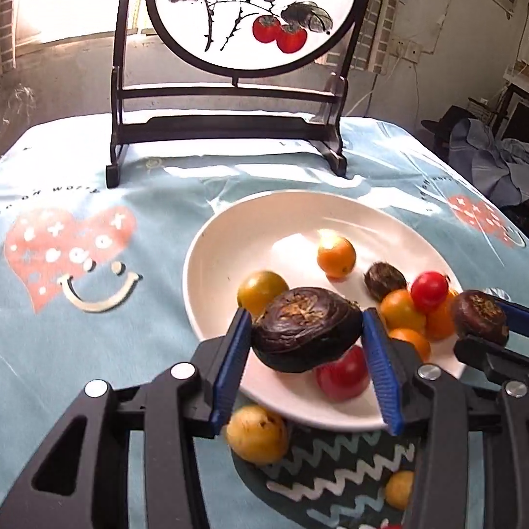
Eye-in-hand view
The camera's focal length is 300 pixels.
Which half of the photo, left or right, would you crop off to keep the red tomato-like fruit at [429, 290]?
Left.
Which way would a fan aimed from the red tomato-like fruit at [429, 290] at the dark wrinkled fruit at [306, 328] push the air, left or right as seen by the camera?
Left.
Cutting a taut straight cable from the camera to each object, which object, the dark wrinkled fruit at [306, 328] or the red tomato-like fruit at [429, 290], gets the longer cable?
The red tomato-like fruit.
